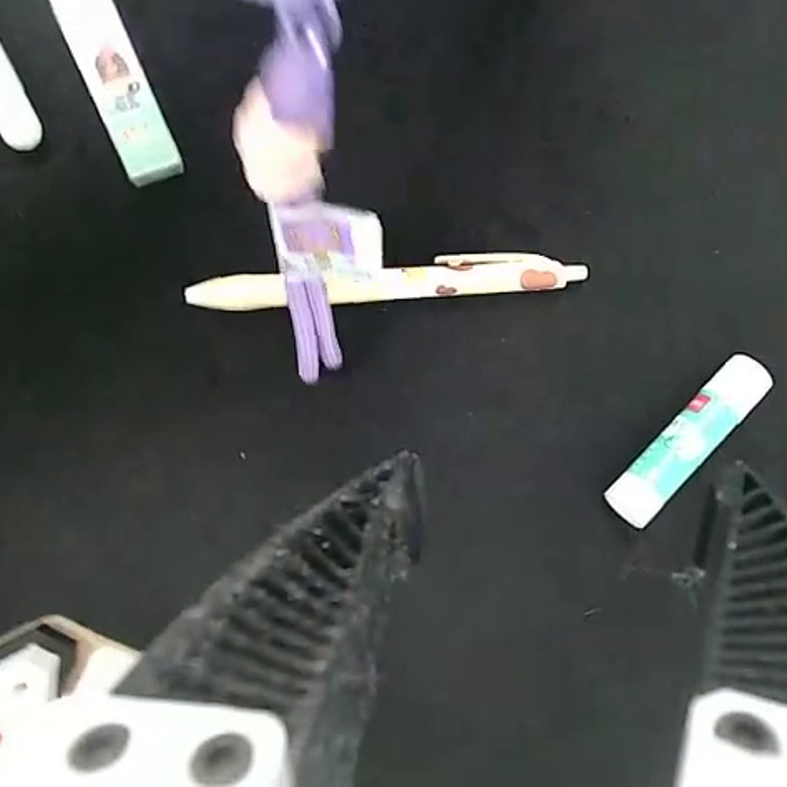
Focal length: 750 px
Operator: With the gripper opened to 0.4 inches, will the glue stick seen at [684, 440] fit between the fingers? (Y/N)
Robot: N
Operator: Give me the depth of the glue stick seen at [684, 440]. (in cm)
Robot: 30.8 centimetres
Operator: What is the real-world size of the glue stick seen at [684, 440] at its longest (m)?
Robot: 0.090 metres
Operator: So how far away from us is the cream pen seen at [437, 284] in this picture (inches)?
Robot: 10.9 inches
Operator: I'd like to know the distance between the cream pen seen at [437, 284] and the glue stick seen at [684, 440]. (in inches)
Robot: 4.7 inches
